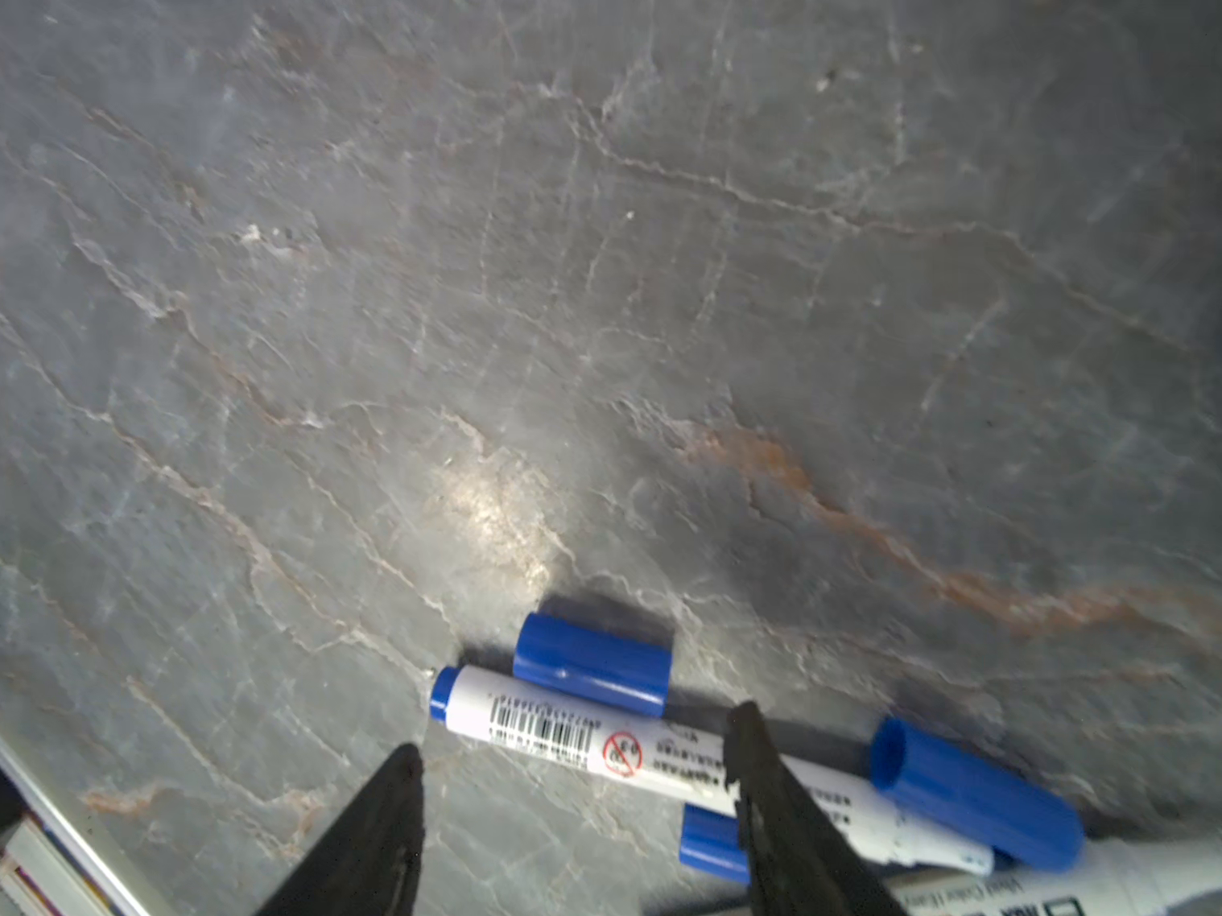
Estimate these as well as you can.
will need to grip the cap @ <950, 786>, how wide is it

1.4 centimetres

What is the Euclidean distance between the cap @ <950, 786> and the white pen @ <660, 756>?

5.5 centimetres

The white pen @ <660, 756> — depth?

11.8 centimetres

